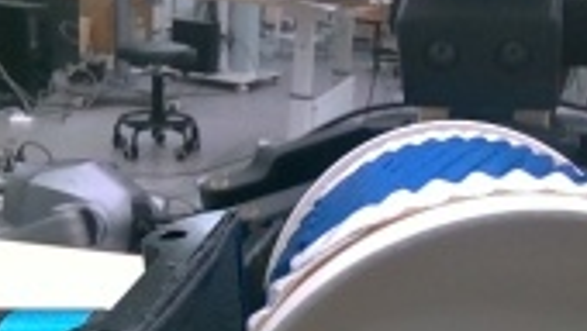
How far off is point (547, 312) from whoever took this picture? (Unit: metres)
0.065
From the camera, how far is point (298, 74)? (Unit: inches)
110.2
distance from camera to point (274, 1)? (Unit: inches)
103.2
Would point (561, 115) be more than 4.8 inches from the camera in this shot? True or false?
True.
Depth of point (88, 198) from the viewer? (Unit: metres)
1.994
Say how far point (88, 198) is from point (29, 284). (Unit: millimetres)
1470
